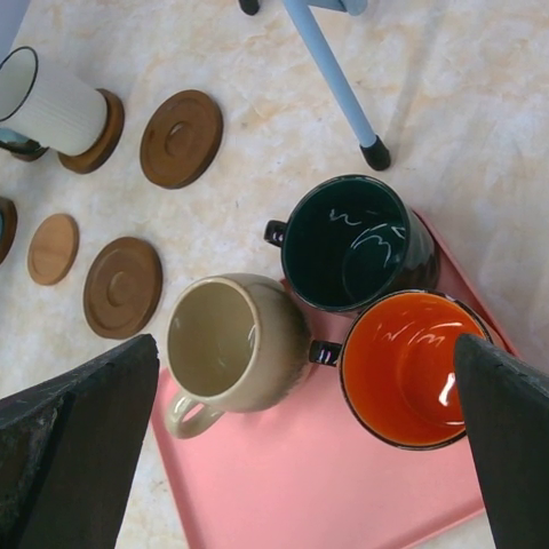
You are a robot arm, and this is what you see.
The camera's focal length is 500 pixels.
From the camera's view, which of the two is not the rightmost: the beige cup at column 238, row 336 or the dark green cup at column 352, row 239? the beige cup
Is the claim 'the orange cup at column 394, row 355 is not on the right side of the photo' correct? no
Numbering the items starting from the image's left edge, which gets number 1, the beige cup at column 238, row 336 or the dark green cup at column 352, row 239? the beige cup
